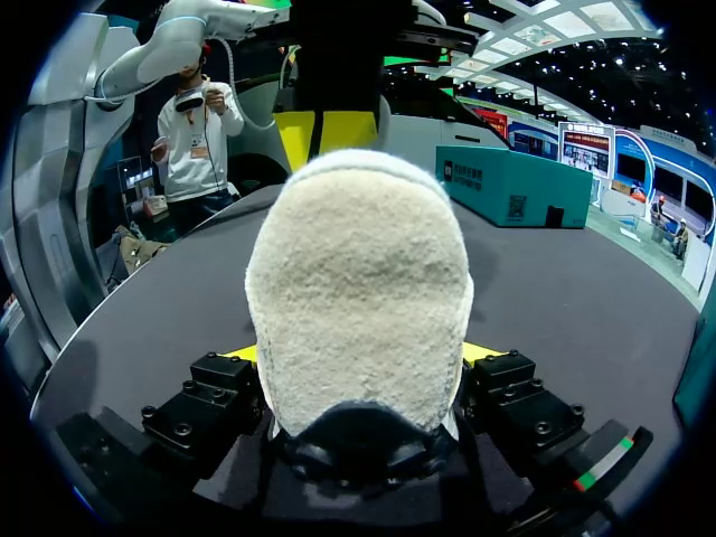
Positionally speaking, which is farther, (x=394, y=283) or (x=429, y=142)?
(x=429, y=142)

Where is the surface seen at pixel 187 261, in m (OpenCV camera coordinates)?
(-0.264, 0.006, 0.287)

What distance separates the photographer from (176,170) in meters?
0.872

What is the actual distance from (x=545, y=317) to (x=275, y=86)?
117.75 inches

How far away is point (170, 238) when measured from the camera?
1.618 m

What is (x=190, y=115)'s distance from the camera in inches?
32.83

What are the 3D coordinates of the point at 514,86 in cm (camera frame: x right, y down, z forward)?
(365.9, -413.4, 373.0)

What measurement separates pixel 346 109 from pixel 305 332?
3.92 inches

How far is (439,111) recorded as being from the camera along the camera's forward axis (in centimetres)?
224.5

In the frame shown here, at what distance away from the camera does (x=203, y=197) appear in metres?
0.991

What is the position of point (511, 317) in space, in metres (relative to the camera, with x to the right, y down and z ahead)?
(0.127, 0.051, 0.170)

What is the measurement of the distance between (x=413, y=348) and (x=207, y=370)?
2.74 inches

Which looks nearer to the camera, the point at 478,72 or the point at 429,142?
the point at 429,142

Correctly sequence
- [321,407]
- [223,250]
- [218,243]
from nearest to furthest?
[321,407] < [223,250] < [218,243]

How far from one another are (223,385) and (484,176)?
0.488 meters

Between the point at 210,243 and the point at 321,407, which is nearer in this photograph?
the point at 321,407

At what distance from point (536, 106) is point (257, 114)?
6.284 meters

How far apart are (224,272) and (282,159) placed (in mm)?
2448

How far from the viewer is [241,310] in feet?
0.626

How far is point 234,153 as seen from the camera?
2.252 meters

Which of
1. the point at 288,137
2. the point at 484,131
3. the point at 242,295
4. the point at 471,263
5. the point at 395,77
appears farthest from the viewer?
the point at 484,131

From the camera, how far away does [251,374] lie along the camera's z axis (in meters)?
0.076

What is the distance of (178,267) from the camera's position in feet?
0.876
